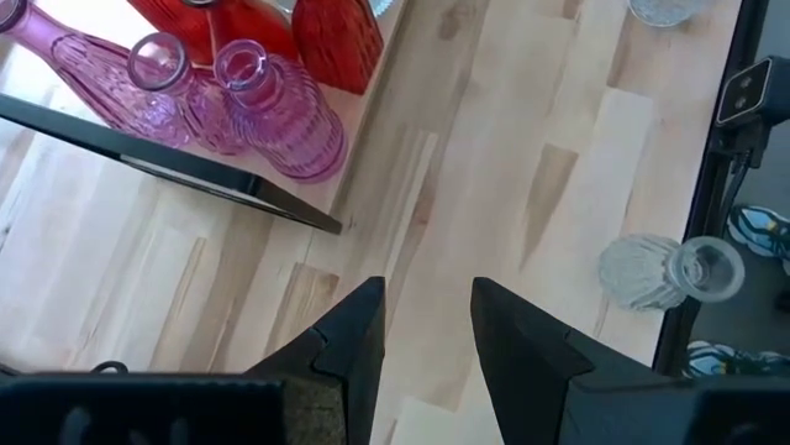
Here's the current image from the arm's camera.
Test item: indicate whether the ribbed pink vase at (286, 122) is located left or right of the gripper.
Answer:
Looks like left.
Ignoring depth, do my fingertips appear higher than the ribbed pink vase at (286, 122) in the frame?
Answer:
No.
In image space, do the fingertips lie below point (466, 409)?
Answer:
No.
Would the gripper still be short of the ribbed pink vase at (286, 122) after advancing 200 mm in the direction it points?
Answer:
No.
